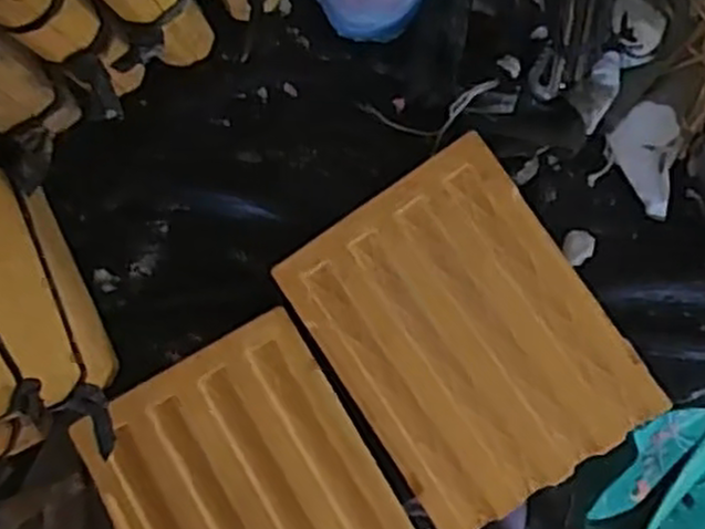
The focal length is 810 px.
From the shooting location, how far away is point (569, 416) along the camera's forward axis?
507mm

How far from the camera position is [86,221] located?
539 millimetres

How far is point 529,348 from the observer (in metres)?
0.512

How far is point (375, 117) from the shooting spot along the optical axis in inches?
21.47

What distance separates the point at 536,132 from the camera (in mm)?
533

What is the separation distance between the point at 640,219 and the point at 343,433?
0.777ft

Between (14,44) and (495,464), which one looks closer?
(14,44)

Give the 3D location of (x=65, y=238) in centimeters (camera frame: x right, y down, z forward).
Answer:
(-19.7, -1.8, 54.4)

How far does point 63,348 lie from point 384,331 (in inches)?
7.72

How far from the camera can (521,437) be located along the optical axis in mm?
510

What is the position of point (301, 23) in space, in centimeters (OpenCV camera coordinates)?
(-3.6, -16.7, 55.9)

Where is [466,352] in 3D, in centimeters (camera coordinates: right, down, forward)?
(7.1, 5.5, 51.6)

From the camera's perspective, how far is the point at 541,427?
1.669ft

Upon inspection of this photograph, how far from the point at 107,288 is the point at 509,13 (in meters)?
0.319

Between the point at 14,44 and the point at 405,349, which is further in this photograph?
the point at 405,349

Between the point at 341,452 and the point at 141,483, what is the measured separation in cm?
12.8

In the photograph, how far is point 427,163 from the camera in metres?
0.524

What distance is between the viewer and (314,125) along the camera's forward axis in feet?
1.810

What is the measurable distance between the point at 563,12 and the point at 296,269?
0.234m

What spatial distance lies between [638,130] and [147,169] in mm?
322

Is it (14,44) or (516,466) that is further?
(516,466)
